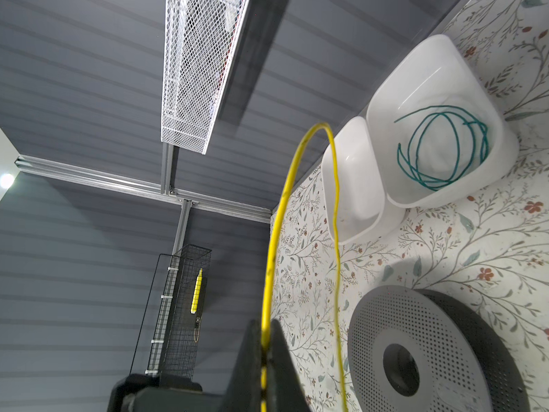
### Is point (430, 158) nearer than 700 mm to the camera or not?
Yes.

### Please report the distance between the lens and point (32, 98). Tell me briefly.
572 mm or so.

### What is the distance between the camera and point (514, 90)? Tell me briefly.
Approximately 314 mm.

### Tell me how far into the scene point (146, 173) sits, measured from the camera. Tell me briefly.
It's roughly 849 mm from the lens.

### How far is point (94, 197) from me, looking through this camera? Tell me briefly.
I'd estimate 823 mm.

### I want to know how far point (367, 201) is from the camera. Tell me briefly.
That's 516 mm.

